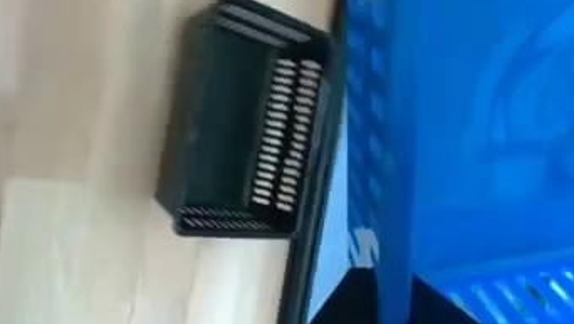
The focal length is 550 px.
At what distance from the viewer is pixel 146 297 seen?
1.307ft

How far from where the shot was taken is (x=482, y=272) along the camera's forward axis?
18.5cm

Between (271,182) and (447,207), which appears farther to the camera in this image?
(271,182)

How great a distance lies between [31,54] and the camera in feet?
1.050

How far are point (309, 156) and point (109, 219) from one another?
0.511 ft

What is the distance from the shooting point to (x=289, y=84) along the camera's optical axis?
0.432m

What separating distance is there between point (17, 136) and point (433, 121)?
25.2 cm

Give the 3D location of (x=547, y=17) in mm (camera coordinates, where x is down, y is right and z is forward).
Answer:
(-45, 82, 170)

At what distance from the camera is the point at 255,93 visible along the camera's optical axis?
43.2 centimetres

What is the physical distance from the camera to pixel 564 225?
0.192 meters

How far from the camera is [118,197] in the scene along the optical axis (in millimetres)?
371

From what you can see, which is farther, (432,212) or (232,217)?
(232,217)

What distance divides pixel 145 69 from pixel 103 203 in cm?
9.3

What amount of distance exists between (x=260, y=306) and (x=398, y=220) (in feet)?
1.365

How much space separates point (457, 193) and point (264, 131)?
0.899 ft

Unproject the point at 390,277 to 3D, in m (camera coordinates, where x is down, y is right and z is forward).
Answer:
(0.017, 0.016, 0.080)

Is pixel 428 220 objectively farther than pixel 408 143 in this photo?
Yes

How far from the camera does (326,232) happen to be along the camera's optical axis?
502mm

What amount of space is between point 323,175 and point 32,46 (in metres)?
0.253

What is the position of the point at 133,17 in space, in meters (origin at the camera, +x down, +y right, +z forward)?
(-0.091, -0.097, 0.359)

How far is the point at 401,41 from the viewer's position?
71mm

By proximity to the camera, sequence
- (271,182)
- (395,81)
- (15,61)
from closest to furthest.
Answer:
(395,81) → (15,61) → (271,182)

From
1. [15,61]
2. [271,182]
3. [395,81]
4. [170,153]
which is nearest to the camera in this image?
[395,81]
